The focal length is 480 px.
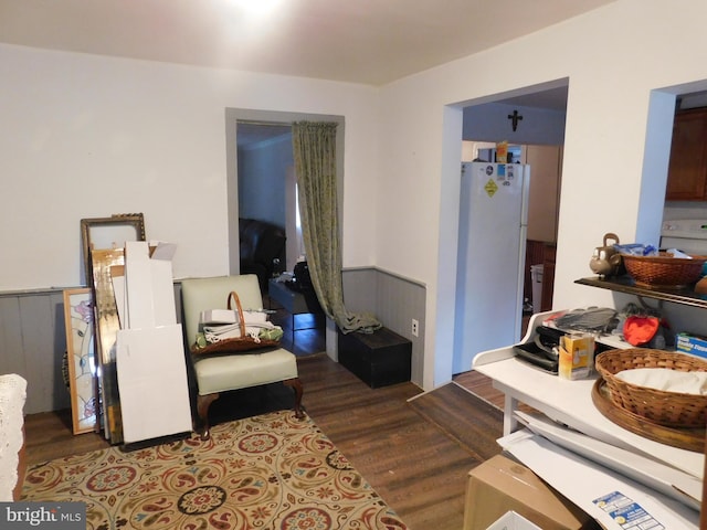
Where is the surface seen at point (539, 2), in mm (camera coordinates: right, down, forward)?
(817, -1152, 2096)

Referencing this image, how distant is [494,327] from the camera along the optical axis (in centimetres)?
385

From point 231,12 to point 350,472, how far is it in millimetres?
2381

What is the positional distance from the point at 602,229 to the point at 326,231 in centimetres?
216

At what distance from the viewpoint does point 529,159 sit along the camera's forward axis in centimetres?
593

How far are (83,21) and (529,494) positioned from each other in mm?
2957

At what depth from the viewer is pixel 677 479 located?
133 centimetres

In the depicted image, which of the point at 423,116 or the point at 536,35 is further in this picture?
the point at 423,116

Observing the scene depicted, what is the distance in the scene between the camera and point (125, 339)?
8.99 feet

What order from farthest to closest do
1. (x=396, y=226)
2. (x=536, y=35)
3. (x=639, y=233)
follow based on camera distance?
(x=396, y=226)
(x=536, y=35)
(x=639, y=233)

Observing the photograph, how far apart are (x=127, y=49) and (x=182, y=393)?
2113 millimetres

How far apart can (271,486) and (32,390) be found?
1843mm

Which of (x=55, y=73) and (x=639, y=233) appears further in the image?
(x=55, y=73)

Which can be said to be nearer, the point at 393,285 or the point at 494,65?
the point at 494,65

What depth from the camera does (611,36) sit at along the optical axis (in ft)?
6.86

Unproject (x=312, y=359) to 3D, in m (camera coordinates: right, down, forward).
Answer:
(-0.36, 0.83, 4.19)

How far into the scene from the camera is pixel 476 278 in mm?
3701

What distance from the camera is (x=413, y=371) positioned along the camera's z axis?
370 centimetres

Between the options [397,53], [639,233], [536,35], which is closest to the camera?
[639,233]

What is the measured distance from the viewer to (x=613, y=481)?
4.97 ft

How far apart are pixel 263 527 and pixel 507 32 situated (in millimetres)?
2701

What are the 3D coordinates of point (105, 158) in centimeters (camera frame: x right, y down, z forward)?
(-164, -70, 315)

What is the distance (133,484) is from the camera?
95.4 inches
